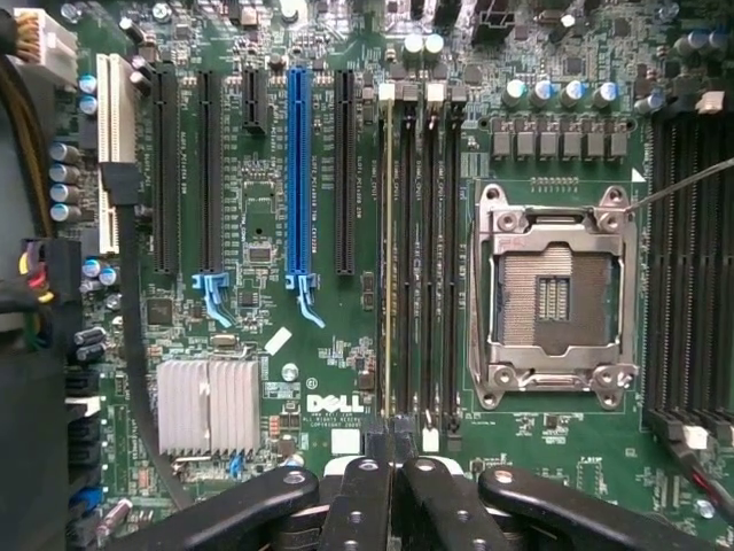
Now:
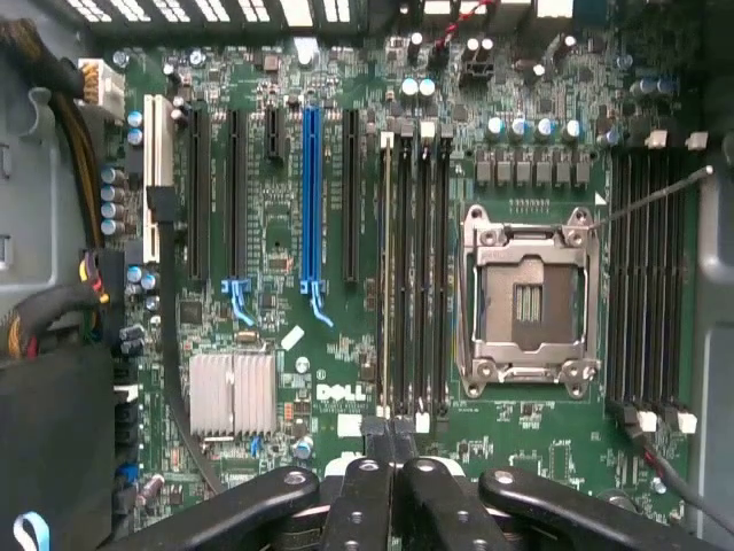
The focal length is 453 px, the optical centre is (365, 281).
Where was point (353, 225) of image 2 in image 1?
[348, 209]
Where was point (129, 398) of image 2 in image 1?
[88, 413]
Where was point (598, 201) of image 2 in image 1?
[635, 178]
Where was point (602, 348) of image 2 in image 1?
[640, 351]
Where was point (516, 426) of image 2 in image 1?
[539, 441]
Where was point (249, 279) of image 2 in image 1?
[226, 273]
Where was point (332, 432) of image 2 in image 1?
[324, 449]
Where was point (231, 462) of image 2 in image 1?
[208, 484]
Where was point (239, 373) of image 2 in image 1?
[215, 382]
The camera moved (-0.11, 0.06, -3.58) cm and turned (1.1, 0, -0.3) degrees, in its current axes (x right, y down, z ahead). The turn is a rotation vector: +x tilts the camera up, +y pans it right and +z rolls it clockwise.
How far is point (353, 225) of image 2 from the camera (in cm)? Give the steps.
In image 1: (348, 209)
Lens distortion: small
Corrected for the turn = (348, 209) rotated by (-1.1, 0, 0.3) degrees = (348, 218)
Shift in y = 218 − 225 = -7 px, too small to triangulate
Depth by eye ≈ 23.6 cm
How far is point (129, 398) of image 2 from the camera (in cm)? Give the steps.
In image 1: (88, 413)
Lens distortion: small
Corrected for the turn = (88, 413) rotated by (-1.1, 0, 0.3) degrees = (86, 421)
Shift in x = 86 − 129 = -43 px
Pixels from centre = 86 − 365 = -279 px
Depth = (focal length × move right − pixels from centre × move ahead) / shift = (453 × (-0.11) − (-279) × (-3.58)) / (-43) = (-49.83 − 998.82) / (-43) = -1048.65 / (-43) = 24.4 cm
